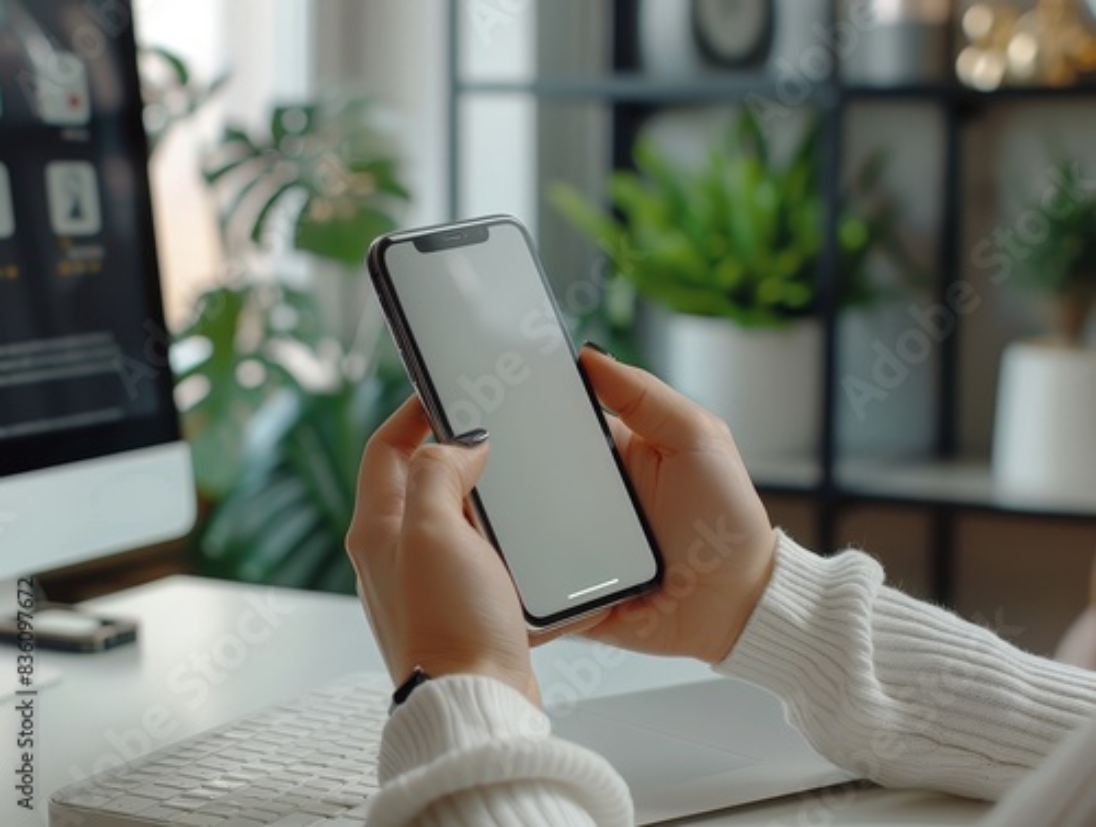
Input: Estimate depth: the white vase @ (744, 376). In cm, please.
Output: About 204.7 cm.
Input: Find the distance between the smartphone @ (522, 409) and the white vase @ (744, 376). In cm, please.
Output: Around 113.5 cm, point to point.
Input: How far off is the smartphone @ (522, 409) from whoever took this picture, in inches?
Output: Close to 36.4 in.
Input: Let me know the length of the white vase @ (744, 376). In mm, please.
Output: About 159 mm, I think.
